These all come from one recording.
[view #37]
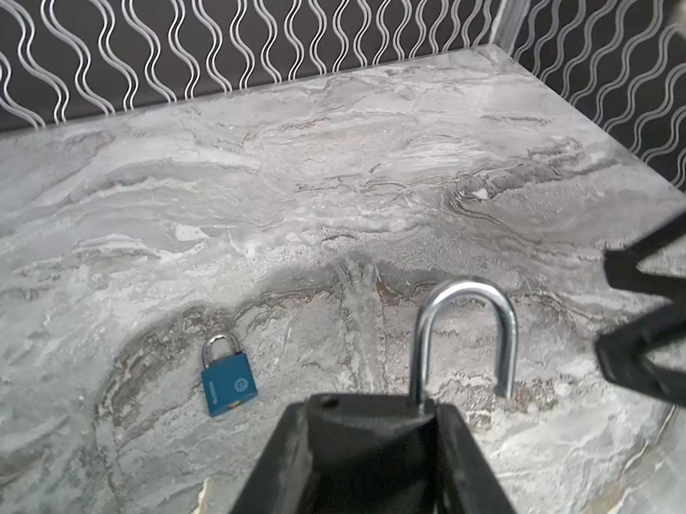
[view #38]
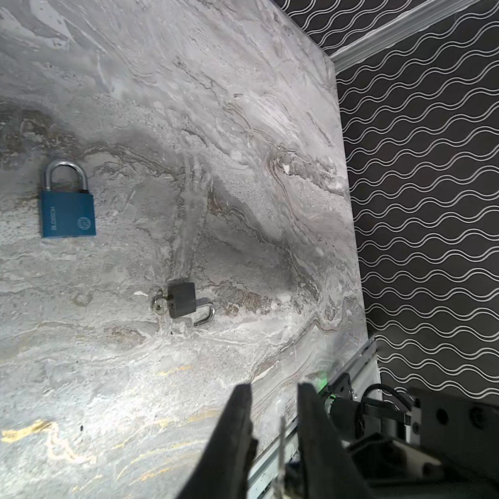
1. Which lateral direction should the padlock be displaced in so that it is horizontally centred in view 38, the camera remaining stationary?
right
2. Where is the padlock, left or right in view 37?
left
